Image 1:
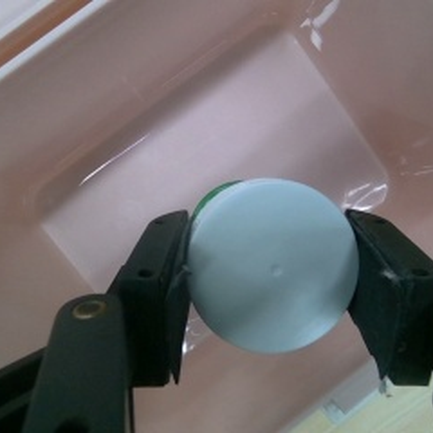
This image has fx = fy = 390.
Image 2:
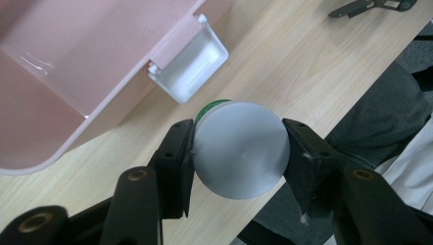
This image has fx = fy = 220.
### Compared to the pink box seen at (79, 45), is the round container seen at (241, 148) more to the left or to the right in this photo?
right

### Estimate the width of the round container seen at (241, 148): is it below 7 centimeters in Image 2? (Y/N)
Y

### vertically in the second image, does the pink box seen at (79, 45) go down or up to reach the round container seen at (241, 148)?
down

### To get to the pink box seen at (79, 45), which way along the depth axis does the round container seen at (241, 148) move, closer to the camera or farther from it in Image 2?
farther

